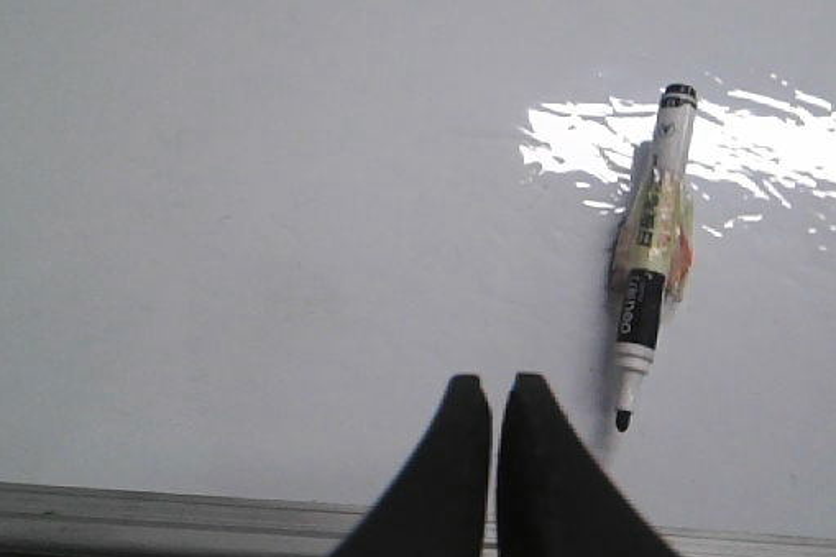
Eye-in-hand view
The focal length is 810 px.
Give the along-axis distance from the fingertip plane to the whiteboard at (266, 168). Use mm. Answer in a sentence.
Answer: Moving straight along its axis, the tool tip reaches the level of the whiteboard at (266, 168) after 218 millimeters.
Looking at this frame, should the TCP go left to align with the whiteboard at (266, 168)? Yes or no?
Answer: yes
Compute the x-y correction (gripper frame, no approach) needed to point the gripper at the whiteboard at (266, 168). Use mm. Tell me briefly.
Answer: Move 91 millimeters left and 31 millimeters down.
